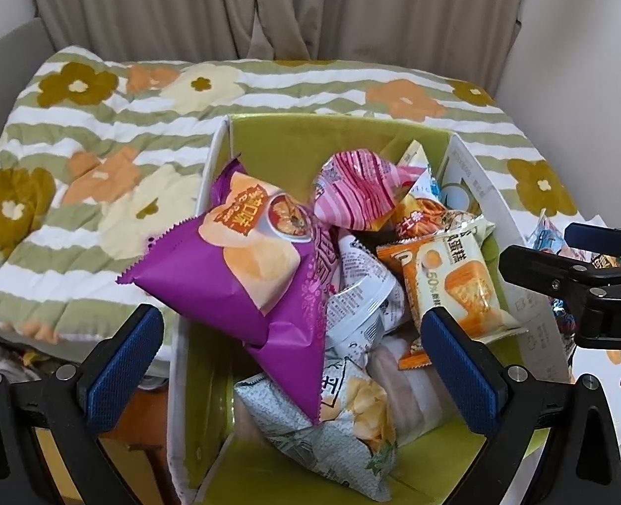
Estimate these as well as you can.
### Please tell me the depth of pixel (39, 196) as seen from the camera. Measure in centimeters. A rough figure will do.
49 cm

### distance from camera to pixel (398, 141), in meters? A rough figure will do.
0.30 m

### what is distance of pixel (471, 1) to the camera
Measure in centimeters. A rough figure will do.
85 cm

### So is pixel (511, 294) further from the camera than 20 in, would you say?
no

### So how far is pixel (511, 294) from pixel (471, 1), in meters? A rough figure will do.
1.39 m

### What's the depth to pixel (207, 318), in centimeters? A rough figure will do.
12 cm

